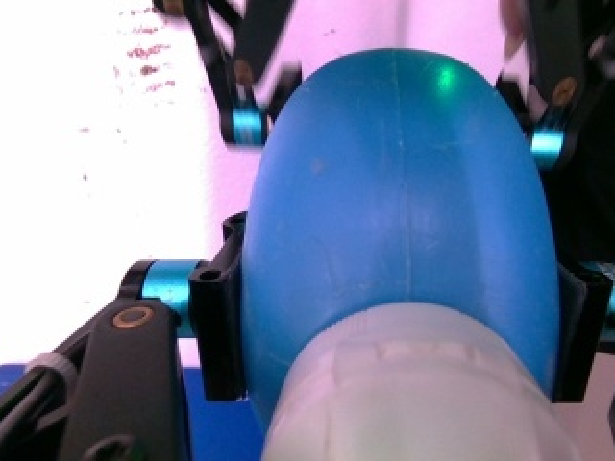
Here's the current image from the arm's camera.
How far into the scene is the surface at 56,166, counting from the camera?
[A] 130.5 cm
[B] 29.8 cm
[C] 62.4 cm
[B]
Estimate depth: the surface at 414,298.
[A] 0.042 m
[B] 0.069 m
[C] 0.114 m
[B]
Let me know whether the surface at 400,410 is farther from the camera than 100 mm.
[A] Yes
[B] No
[B]
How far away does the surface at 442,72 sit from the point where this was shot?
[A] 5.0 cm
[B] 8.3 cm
[B]
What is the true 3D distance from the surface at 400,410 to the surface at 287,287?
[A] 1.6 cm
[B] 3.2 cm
[B]
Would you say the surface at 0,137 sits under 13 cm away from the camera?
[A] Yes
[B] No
[B]
